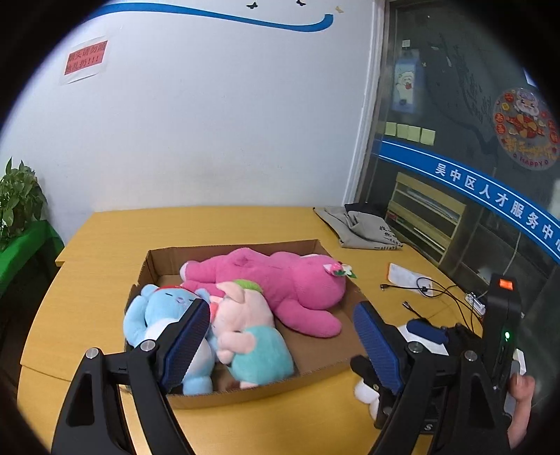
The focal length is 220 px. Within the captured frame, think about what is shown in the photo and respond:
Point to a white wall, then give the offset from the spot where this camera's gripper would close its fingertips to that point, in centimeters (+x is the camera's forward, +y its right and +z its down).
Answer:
(217, 122), offset (61.8, -25.8, -51.8)

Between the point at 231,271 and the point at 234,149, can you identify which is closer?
the point at 231,271

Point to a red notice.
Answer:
(85,58)

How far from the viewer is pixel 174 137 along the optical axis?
2.346ft

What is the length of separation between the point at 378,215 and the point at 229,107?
84.1cm

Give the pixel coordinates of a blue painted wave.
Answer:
(217, 15)

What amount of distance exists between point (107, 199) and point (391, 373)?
107.3 cm

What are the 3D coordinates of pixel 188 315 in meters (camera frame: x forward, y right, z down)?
(0.096, -0.046, 0.037)

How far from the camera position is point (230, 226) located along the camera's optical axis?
0.776m

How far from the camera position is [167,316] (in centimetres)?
27.1

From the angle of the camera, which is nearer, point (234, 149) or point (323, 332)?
point (323, 332)

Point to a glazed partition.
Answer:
(465,139)

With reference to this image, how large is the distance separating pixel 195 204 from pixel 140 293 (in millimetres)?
630

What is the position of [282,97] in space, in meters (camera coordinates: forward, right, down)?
(0.772, 0.004, -0.621)

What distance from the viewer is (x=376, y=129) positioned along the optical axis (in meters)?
0.958

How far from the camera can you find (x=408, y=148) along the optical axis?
2.742 ft

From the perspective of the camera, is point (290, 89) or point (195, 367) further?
point (290, 89)

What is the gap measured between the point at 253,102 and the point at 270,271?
0.723 metres

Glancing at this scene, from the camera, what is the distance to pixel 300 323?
1.283 feet

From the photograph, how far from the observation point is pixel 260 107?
0.772 m

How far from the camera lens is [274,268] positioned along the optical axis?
0.422m
